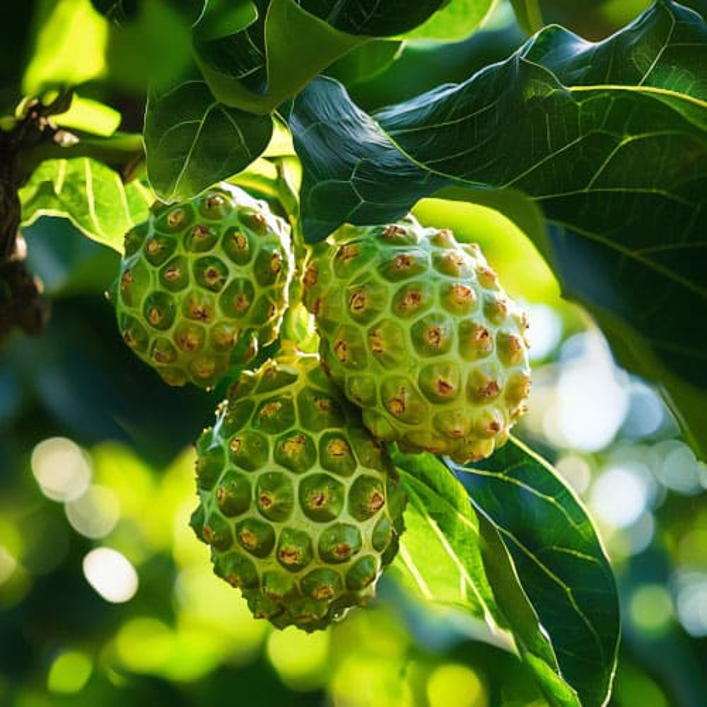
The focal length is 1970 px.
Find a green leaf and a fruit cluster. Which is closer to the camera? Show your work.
Green leaf: pixel (441, 539), depth ~ 57.3 cm
Fruit cluster: pixel (325, 400), depth ~ 51.5 cm
Compare the depths: 51.5 < 57.3
Closer to the camera: fruit cluster
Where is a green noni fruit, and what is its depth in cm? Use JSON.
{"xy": [296, 495], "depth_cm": 50.5}
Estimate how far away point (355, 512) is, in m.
0.505
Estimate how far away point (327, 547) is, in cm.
50.2
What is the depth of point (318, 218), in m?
0.461
